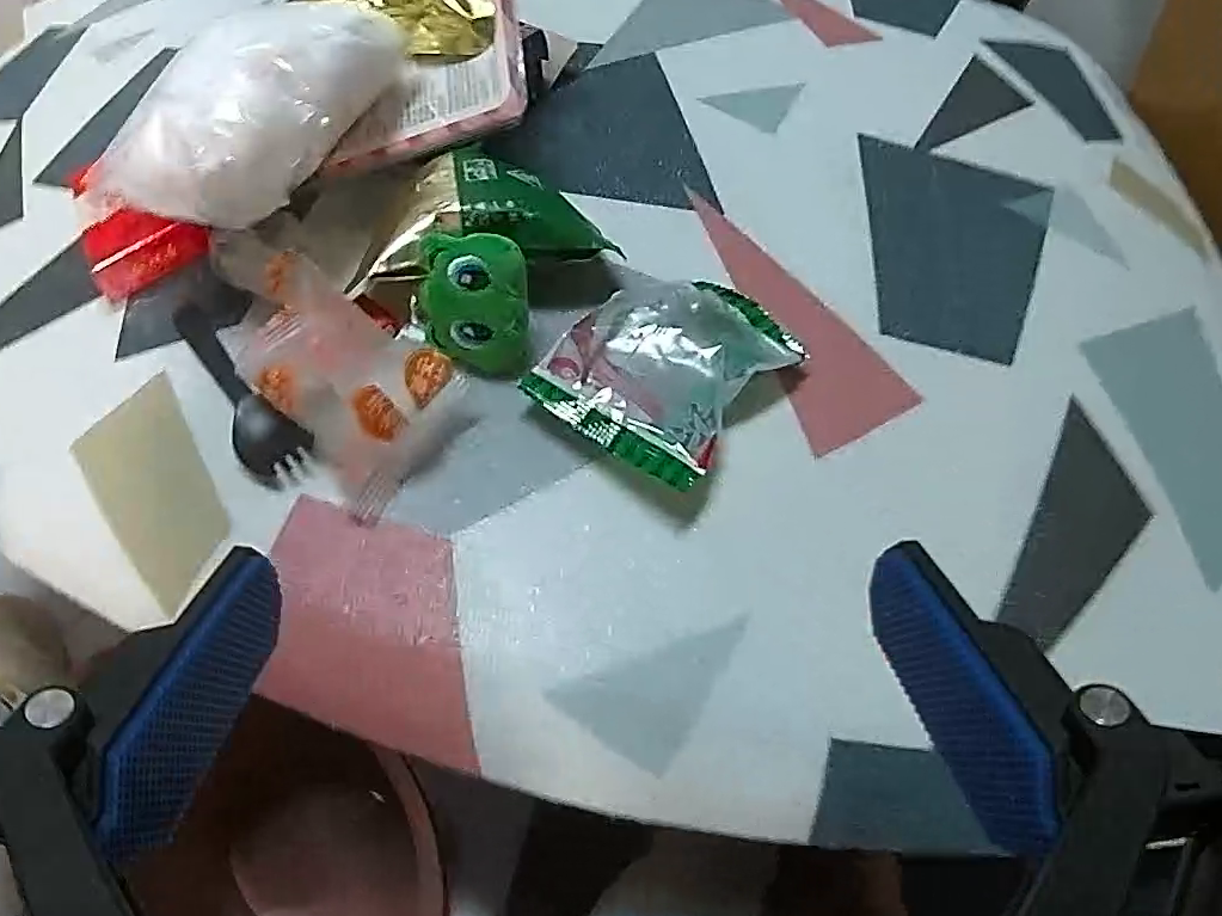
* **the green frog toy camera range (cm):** 24.2
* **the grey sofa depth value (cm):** no grey sofa in this image
